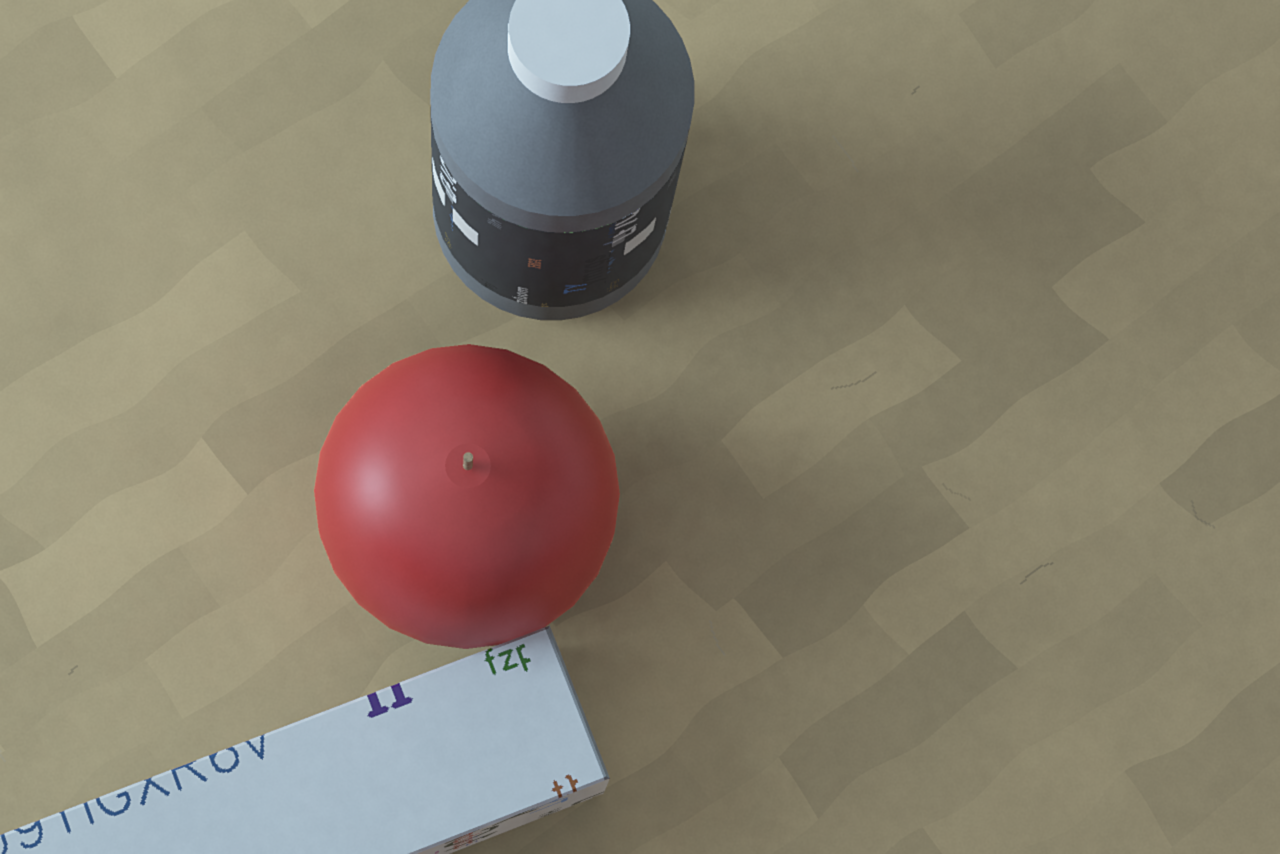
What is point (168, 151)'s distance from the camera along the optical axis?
904mm

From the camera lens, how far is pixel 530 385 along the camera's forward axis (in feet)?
2.710

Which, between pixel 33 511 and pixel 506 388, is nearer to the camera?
pixel 506 388

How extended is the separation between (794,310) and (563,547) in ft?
0.415

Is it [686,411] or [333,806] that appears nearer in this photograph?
[333,806]

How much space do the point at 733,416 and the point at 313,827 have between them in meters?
0.174

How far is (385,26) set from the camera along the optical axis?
0.917 meters

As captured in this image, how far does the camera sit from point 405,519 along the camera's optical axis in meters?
0.810

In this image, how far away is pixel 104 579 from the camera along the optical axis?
0.875 m

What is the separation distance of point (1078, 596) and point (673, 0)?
0.702ft

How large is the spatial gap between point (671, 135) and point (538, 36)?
0.181ft

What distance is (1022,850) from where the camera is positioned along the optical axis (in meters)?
0.872

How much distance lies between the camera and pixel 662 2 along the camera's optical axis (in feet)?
3.032

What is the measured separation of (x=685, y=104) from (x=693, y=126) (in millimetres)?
111

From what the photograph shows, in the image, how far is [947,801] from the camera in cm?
87.4

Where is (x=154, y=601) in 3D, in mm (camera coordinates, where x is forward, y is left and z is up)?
(874, 137, -49)

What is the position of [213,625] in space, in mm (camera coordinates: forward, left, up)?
(873, 121, -56)

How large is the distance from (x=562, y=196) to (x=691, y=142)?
127 mm

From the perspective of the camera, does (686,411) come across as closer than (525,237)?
No

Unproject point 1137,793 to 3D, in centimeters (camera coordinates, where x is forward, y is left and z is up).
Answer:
(87.8, -14.1, -10.4)

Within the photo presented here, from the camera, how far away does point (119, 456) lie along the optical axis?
883mm
